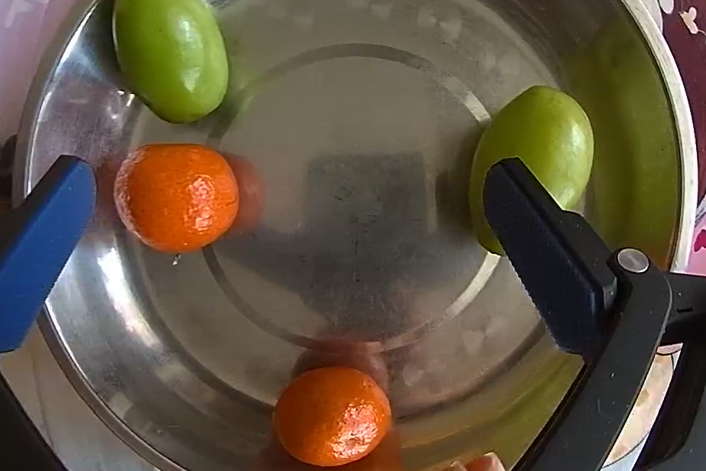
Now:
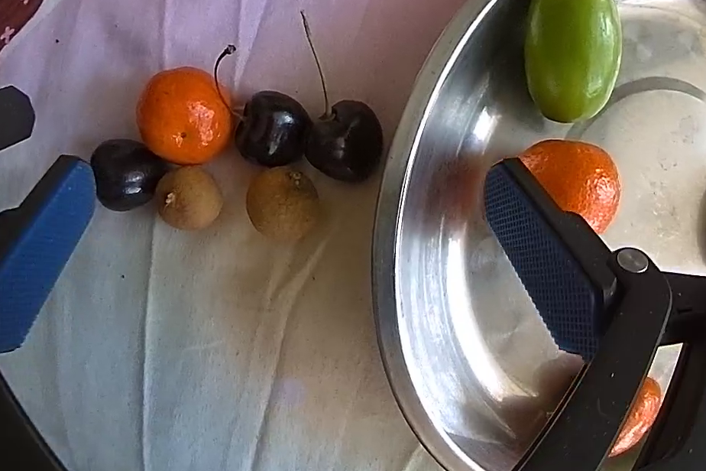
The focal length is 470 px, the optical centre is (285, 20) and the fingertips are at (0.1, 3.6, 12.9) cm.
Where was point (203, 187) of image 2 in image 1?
out of view
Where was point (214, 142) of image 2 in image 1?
out of view
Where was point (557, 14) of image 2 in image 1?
[126, 25]
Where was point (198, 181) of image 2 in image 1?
out of view
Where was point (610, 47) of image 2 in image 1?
[194, 41]
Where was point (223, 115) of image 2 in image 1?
out of view
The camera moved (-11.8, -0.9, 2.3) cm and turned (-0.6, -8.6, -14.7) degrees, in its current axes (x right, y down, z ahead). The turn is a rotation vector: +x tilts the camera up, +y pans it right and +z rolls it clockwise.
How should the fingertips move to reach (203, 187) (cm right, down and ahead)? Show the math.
Same point in image 1: out of view, so can't triangulate
Depth by eye ≈ 16.1 cm
Right of the camera ≈ -3.0 cm
Down from the camera ≈ 6.0 cm
Offset = (right, down, depth) − fingertips = (-3.0, 6.0, 16.1) − (0.1, 3.6, 12.9) = (-3.1, 2.4, 3.2) cm
Between the fingers? no
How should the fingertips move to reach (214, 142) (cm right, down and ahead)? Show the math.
Same point in image 1: out of view, so can't triangulate
Depth by eye ≈ 16.5 cm
Right of the camera ≈ -2.6 cm
Down from the camera ≈ 4.4 cm
Offset = (right, down, depth) − fingertips = (-2.6, 4.4, 16.5) − (0.1, 3.6, 12.9) = (-2.7, 0.8, 3.6) cm
Between the fingers? no
